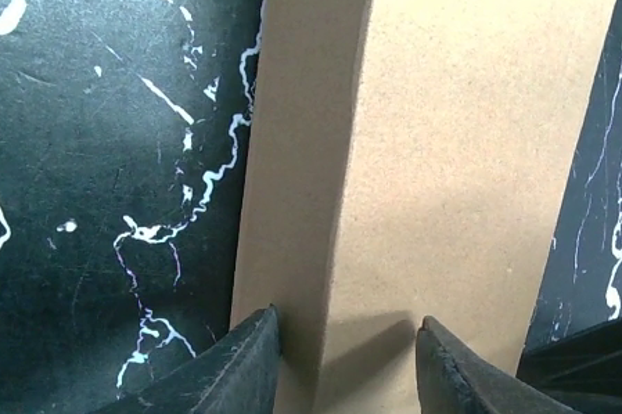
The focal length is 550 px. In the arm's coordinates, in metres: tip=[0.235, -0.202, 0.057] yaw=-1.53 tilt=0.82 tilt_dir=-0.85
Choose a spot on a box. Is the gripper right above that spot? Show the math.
Box: pixel (434, 46)
Spot straight below the gripper: (344, 325)
Error right in the picture ≈ 0.016 m
Error up in the picture ≈ 0.071 m
Picture right, in the arm's axes = (cos(yaw), sin(yaw)) = (cos(-1.53), sin(-1.53)) = (0.041, -0.999)
Picture up, in the arm's axes = (-sin(yaw), cos(yaw)) = (0.999, 0.041)
Move = error right × picture right + error up × picture up = 0.016 × (0.041, -0.999) + 0.071 × (0.999, 0.041) = (0.072, -0.013) m
Target = tip + move = (0.235, -0.202) + (0.072, -0.013) = (0.307, -0.215) m
Length of the move = √(0.072² + (-0.013)²) = 0.073 m
Lined up (within 0.02 m)? 0.073 ≥ 0.02, so no
